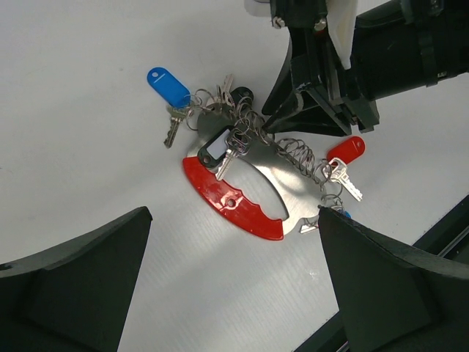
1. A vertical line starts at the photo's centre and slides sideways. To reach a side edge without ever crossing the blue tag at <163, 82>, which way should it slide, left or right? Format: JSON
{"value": "right"}
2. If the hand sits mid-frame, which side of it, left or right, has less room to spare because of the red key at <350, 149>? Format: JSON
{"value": "right"}
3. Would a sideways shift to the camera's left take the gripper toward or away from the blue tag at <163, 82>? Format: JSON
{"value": "toward"}
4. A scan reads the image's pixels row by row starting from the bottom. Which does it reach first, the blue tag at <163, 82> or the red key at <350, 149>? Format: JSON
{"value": "the red key"}
